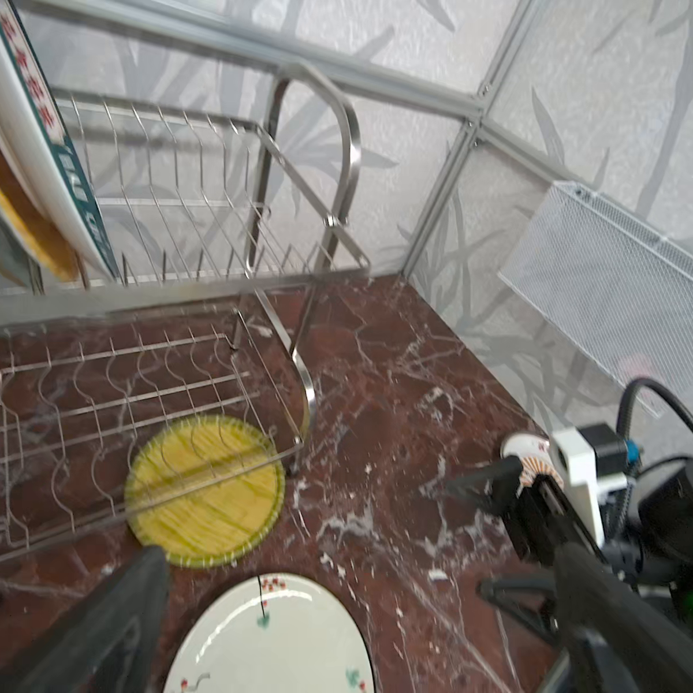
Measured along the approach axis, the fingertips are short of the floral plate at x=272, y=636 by 0.17m.
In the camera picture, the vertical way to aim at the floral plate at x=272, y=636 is down.
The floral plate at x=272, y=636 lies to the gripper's left.
